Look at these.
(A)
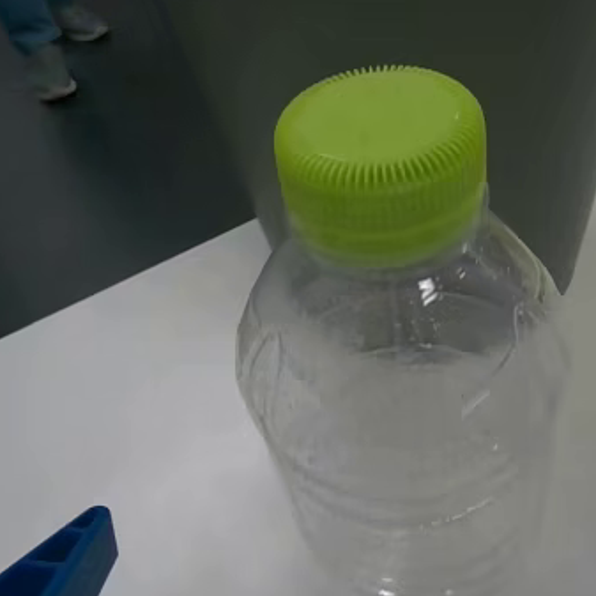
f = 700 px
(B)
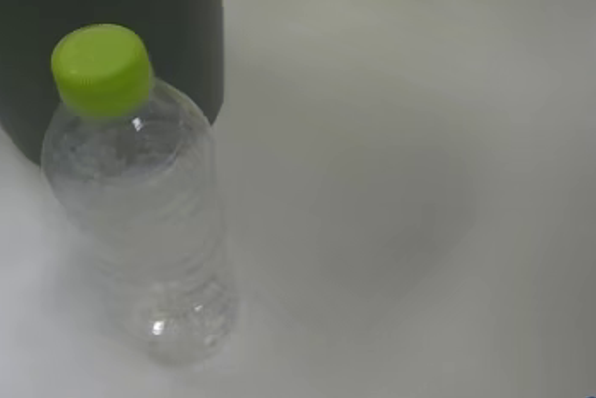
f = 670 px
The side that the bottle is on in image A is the right.
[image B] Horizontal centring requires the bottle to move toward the right.
